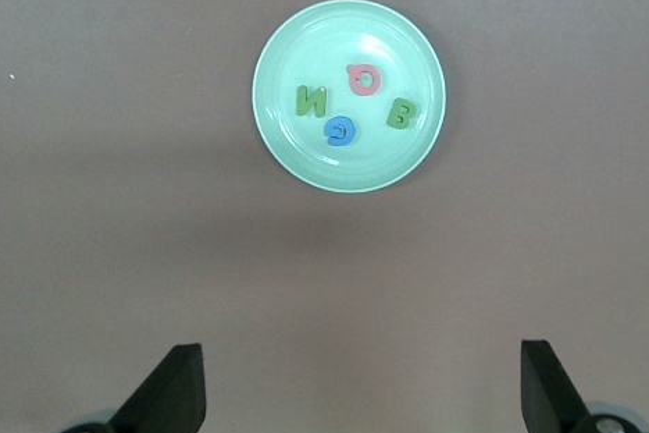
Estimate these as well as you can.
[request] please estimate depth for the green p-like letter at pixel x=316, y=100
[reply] 572 mm.
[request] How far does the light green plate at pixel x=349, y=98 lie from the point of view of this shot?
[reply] 572 mm.
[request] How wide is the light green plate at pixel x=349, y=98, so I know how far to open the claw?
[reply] 198 mm.
